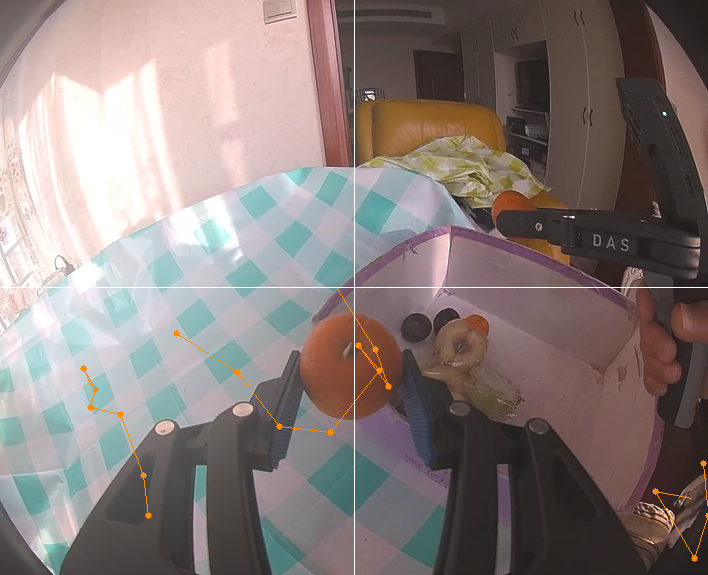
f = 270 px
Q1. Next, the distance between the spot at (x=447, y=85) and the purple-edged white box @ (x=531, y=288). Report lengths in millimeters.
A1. The 3D distance between the spot at (x=447, y=85) and the purple-edged white box @ (x=531, y=288) comes to 4350 millimeters.

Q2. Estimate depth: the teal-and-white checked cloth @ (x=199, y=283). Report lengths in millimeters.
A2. The teal-and-white checked cloth @ (x=199, y=283) appears at a camera distance of 419 millimeters.

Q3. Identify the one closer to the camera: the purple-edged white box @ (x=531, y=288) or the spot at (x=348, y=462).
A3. When the purple-edged white box @ (x=531, y=288) and the spot at (x=348, y=462) are compared by distance to the camera, the closer is the spot at (x=348, y=462).

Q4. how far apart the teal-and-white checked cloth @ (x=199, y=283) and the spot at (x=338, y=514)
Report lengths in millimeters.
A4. The distance from the teal-and-white checked cloth @ (x=199, y=283) to the spot at (x=338, y=514) is 406 millimeters.

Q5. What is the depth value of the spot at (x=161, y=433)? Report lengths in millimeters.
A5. In this image, the depth of the spot at (x=161, y=433) is roughly 58 millimeters.

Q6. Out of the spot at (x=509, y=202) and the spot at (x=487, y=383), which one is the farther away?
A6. In terms of distance to the camera, between the spot at (x=509, y=202) and the spot at (x=487, y=383) the larger belongs to the spot at (x=487, y=383).

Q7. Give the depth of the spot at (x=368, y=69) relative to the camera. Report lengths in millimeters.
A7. The distance between the lens and the spot at (x=368, y=69) is 3168 millimeters.

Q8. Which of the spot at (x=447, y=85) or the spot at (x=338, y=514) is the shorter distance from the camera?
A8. Between the spot at (x=447, y=85) and the spot at (x=338, y=514), the one closer to the camera is the spot at (x=338, y=514).

